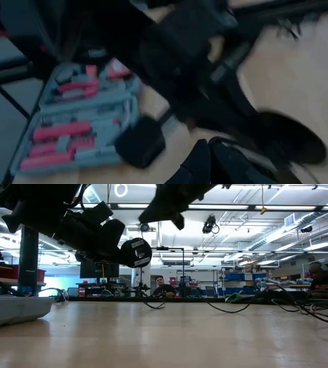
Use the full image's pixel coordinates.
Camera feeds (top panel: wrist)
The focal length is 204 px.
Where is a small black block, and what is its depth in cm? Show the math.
Pixel: (140, 143)
Endpoints: (123, 160), (160, 124)
Size in pixels = √((160 - 123)² + (160 - 124)²) = 52 px
Actual size ≈ 3.8 cm
Distance = focal length · actual size / size in pixels = 204 · 3.8 / 52 = 14.9 cm
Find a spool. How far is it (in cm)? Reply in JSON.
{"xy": [288, 140], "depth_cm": 17.1}
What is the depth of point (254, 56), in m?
0.392
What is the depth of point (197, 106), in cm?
16.5
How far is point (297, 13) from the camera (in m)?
0.414
